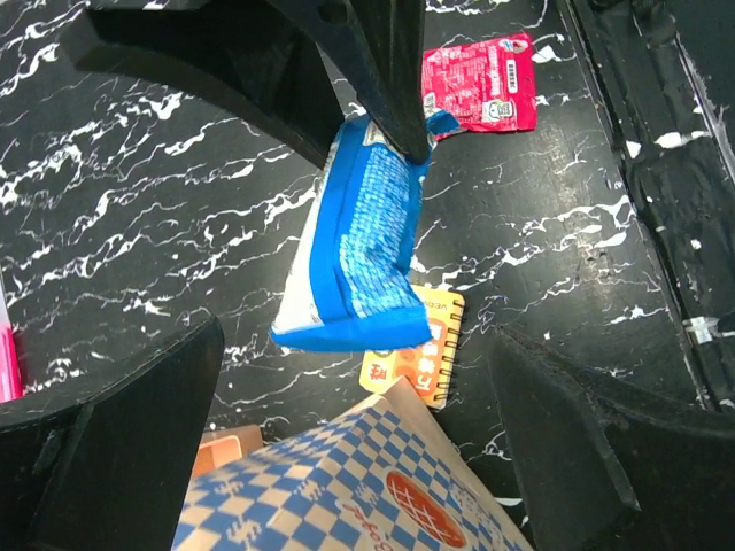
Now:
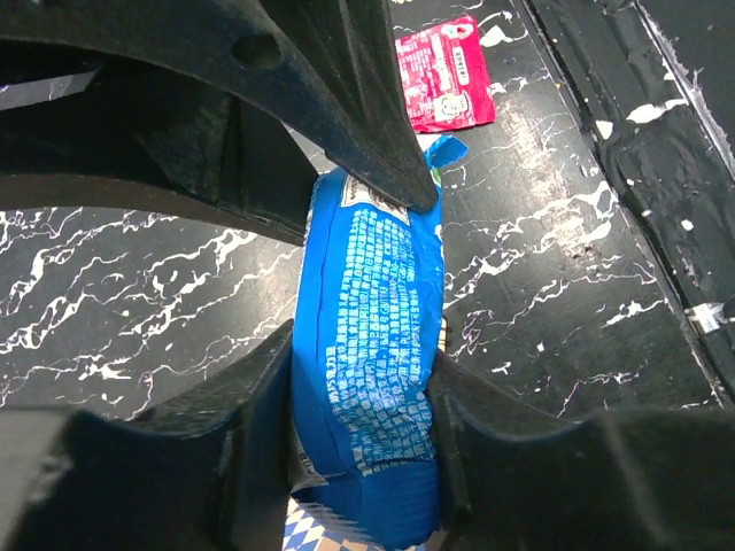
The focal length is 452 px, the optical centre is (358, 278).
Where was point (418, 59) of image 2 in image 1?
[474, 65]
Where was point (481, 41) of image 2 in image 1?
[533, 57]
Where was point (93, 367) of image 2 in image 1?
[137, 301]
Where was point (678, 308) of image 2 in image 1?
[677, 318]
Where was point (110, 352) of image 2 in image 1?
[155, 290]
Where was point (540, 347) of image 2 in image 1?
[546, 335]
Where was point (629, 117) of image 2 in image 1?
[657, 141]
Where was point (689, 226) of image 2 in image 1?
[697, 246]
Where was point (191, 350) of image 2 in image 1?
[229, 297]
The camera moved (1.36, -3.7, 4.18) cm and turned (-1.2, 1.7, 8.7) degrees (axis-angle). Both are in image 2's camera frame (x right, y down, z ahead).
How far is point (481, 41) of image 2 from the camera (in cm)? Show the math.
Same point in image 1: (533, 57)
Lens distortion: small
With the camera's turn undone = (533, 57) rotated by (1.2, -1.7, -8.7) degrees = (484, 24)
Parallax in y = 24 − 41 = -17 px
Pixels from centre = 24 − 278 = -254 px
Depth = (focal length × move down − pixels from centre × move ahead) ÷ parallax = (452 × (-3.7) − (-254) × 4.18) ÷ (-17) = (-1672.4 − (-1061.72)) ÷ (-17) = -610.68 ÷ (-17) = 35.9 cm
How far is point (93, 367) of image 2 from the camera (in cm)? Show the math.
Same point in image 1: (137, 301)
Lens distortion: small
With the camera's turn undone = (137, 301) rotated by (1.2, -1.7, -8.7) degrees = (126, 326)
Parallax in y = 326 − 367 = -41 px
Pixels from centre = 326 − 278 = 48 px
Depth = (focal length × move down − pixels from centre × move ahead) ÷ parallax = (452 × (-3.7) − 48 × 4.18) ÷ (-41) = (-1672.4 − 200.64) ÷ (-41) = -1873.04 ÷ (-41) = 45.7 cm
